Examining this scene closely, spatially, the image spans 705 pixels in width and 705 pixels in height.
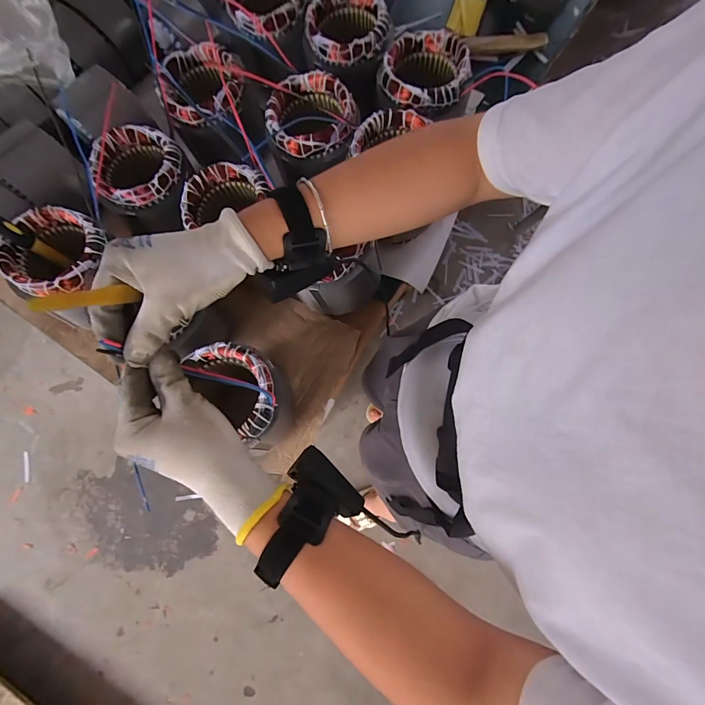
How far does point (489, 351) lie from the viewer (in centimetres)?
27.1

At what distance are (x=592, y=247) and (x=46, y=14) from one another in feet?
3.11

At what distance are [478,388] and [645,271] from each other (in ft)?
0.41

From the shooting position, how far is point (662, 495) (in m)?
0.16

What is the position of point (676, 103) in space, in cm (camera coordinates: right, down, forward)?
(16.5, -12.6, 18.8)

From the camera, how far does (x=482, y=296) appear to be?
1.557ft

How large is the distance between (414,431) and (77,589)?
146.9cm

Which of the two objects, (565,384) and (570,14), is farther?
(570,14)

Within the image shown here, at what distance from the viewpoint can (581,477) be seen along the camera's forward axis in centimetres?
19.0

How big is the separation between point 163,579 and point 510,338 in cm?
152.3

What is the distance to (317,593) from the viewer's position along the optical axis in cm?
24.7

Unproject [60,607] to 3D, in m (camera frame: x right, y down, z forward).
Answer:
(-0.959, 0.838, 1.215)

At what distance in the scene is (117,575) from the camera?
4.161 ft

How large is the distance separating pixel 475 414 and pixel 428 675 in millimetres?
165

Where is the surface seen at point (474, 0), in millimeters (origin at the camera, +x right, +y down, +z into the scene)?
(287, -828, 868)

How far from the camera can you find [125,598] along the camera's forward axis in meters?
1.25

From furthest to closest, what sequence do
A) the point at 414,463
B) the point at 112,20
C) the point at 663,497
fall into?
the point at 112,20, the point at 414,463, the point at 663,497

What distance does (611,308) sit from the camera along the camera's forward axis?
0.19m

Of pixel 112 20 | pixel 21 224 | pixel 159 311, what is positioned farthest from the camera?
pixel 112 20

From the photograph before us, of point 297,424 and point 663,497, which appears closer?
point 663,497

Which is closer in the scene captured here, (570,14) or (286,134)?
(286,134)

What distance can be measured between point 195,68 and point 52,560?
1552 millimetres

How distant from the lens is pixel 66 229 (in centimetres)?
58.2
